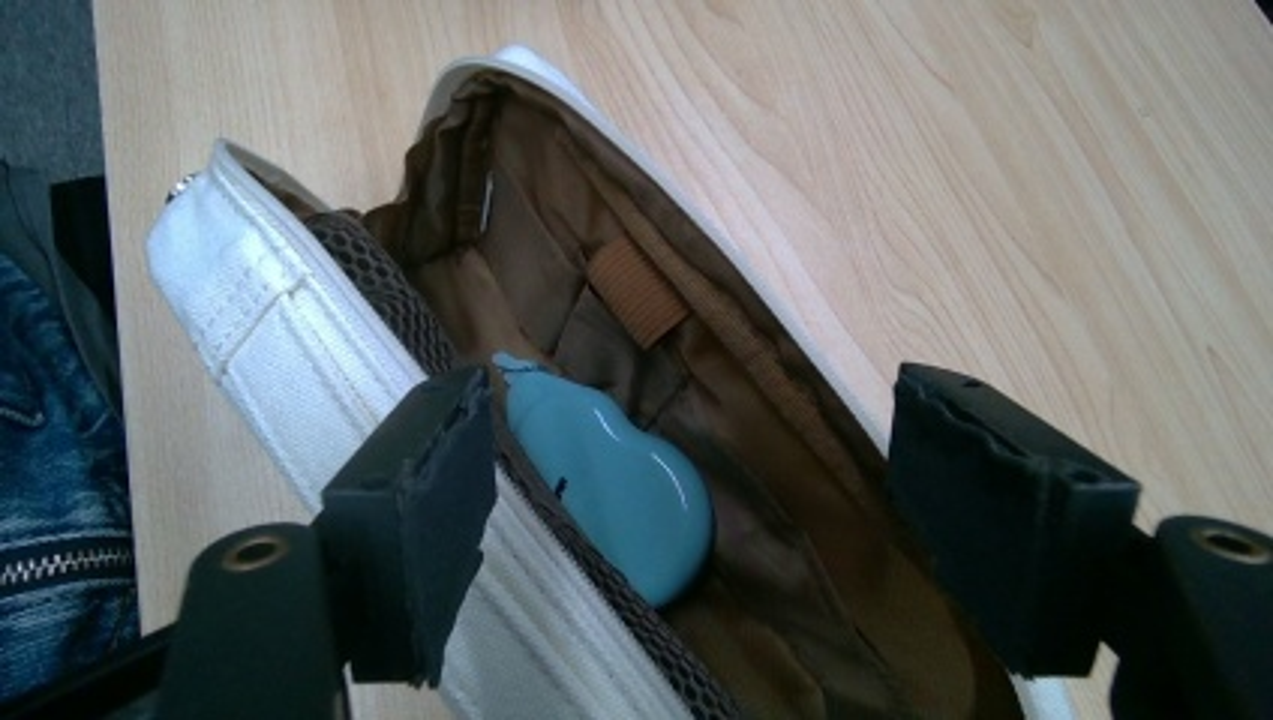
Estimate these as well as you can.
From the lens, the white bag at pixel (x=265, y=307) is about 116 mm away.
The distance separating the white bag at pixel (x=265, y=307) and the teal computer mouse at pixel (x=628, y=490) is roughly 105 mm.
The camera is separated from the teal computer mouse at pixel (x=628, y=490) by 184 mm.
